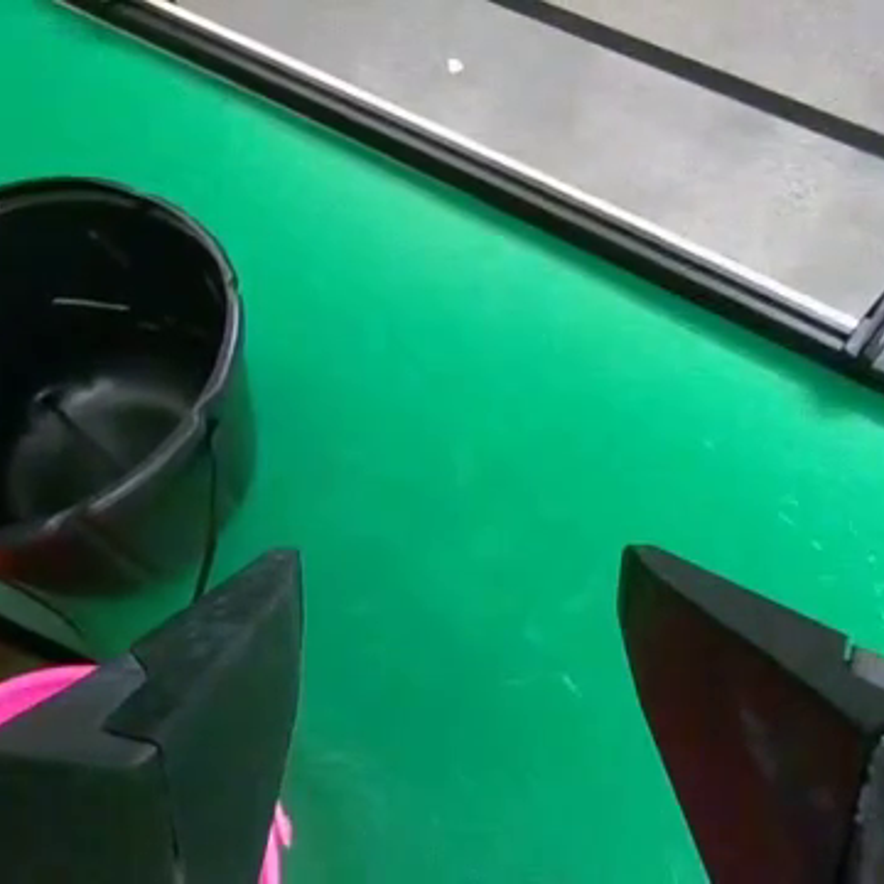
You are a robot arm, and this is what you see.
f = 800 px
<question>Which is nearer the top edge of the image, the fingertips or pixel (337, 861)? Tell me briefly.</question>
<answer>The fingertips are nearer the top of the image than pixel (337, 861).</answer>
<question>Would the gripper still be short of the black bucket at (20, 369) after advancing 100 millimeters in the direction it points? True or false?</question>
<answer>True.</answer>
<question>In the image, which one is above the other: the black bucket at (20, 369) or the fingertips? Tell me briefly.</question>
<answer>In the image, the black bucket at (20, 369) is above the fingertips.</answer>
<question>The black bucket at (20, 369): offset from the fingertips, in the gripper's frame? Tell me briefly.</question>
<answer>It's 214 millimeters left, 55 millimeters down and 315 millimeters forward.</answer>
